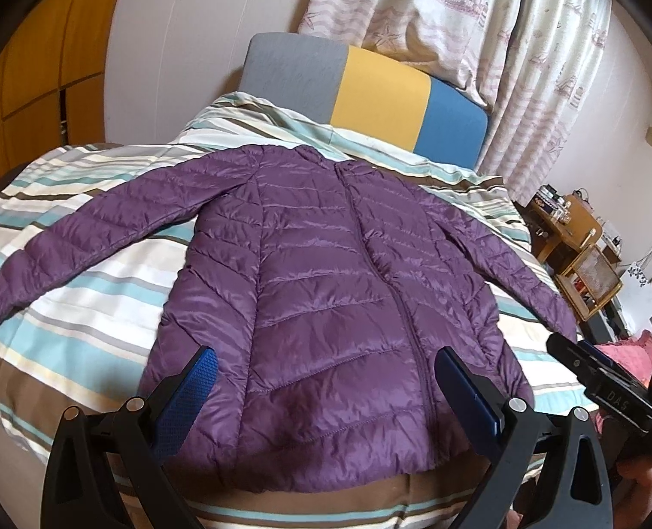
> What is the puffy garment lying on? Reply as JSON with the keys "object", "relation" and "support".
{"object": "puffy garment", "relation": "on", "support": "bed with striped bedding"}
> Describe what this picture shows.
A purple quilted jacket is spread out on a bed with striped bedding, with black gripper jaws with blue pads in the foreground and curtains in the background.
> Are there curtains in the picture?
Yes, there are.
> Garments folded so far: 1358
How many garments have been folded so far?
1358 garments
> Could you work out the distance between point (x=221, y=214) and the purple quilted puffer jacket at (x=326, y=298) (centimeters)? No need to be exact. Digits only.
18
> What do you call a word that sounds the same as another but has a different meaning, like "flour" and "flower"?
It is called a homophone.
